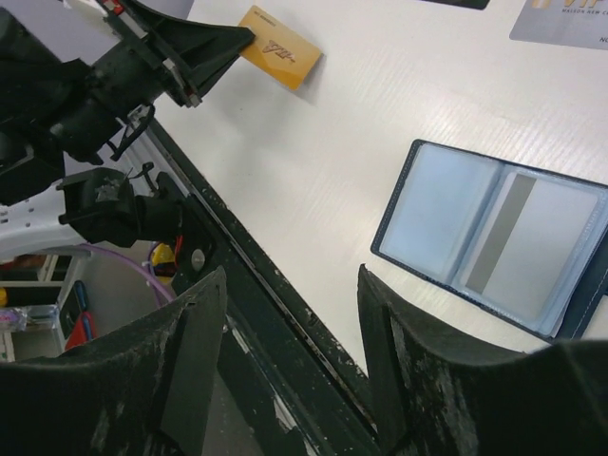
Question: How far is the spot at pixel <219, 59> to the spot at pixel <552, 216>, in cm? Reply in plain English.
Answer: A straight line from the spot at pixel <219, 59> to the spot at pixel <552, 216> would be 31.4 centimetres long.

Question: How far is the spot at pixel <130, 217> to the spot at pixel <372, 287>, in cm? Reply in plain English.
Answer: A straight line from the spot at pixel <130, 217> to the spot at pixel <372, 287> would be 40.8 centimetres long.

Question: How far is the spot at pixel <202, 214> to the spot at pixel <579, 191>, in cm? Reply in plain English.
Answer: A straight line from the spot at pixel <202, 214> to the spot at pixel <579, 191> would be 42.4 centimetres long.

Question: camera to the spot at pixel <552, 216> distance pls
Use cm. Reply in plain English.
Answer: From the lens, the spot at pixel <552, 216> is about 23.6 centimetres away.

Question: From the viewpoint of this shot, is the spot at pixel <219, 59> under 16 centimetres away?
Answer: no

